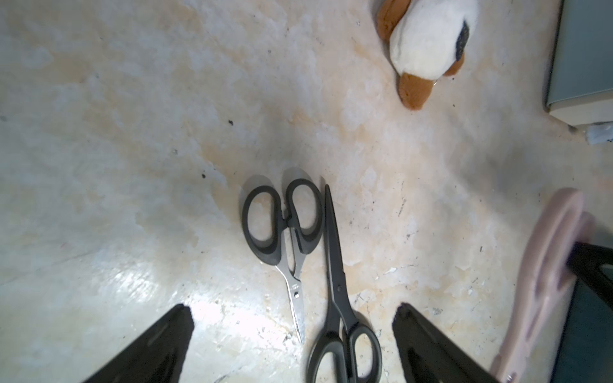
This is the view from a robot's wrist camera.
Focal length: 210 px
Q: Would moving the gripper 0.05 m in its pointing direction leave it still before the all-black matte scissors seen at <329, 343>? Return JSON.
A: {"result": false}
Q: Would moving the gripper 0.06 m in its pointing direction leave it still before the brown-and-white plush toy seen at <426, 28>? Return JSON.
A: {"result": true}
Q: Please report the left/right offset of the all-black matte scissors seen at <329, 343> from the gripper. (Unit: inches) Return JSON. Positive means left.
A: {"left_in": -0.9}
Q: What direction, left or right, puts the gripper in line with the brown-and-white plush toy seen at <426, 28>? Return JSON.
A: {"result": "right"}
